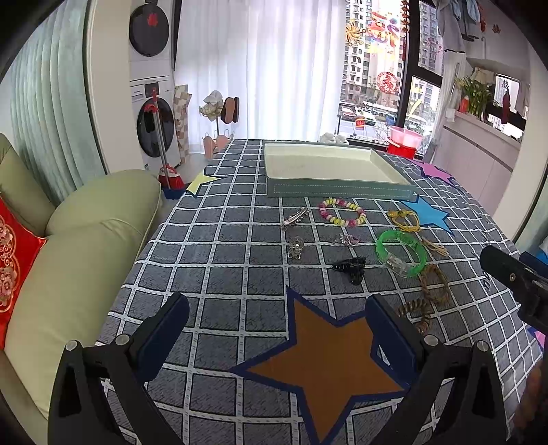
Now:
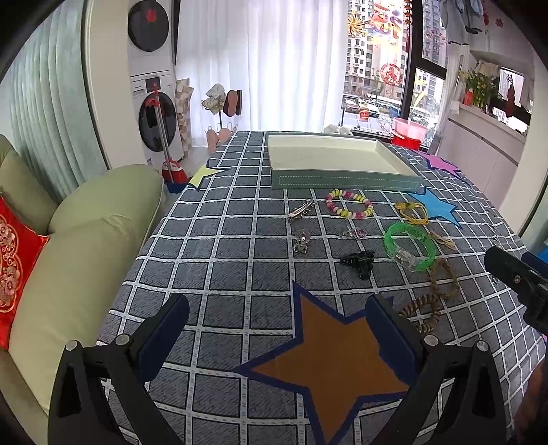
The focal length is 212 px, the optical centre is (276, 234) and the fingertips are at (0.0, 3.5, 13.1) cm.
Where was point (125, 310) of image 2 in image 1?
[124, 312]
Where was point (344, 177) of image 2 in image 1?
[338, 185]
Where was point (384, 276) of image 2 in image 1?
[376, 281]
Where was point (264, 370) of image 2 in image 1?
[259, 370]
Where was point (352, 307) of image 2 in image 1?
[345, 311]
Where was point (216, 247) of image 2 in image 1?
[213, 253]
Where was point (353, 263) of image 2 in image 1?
[345, 268]
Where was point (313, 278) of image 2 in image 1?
[306, 283]
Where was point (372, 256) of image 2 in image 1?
[364, 262]
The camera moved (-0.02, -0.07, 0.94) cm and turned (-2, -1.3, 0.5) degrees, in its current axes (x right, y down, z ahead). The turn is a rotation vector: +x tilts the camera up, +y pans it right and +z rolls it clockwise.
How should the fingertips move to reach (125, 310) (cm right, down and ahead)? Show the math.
In image 1: (124, 312)
Lens distortion: too large to triangulate
Estimated depth ≈ 16.8 cm
Right of the camera ≈ -15.6 cm
Down from the camera ≈ 7.9 cm
Offset = (right, down, depth) − fingertips = (-15.6, 7.9, 16.8) − (0.0, 3.5, 13.1) = (-15.6, 4.4, 3.7) cm
Would closing now pinch that exact spot? no
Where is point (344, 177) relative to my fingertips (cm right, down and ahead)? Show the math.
In image 1: (338, 185)
Lens distortion: small
Corrected for the turn = (338, 185) rotated by (2, 1.3, -0.5) degrees = (343, 176)
Parallax in x = 343 − 344 = -1 px, too small to triangulate
Estimated depth ≈ 31.8 cm
Right of the camera ≈ 11.0 cm
Down from the camera ≈ -9.1 cm
Offset = (right, down, depth) − fingertips = (11.0, -9.1, 31.8) − (0.0, 3.5, 13.1) = (11.0, -12.6, 18.7) cm
Would closing now pinch that exact spot? no
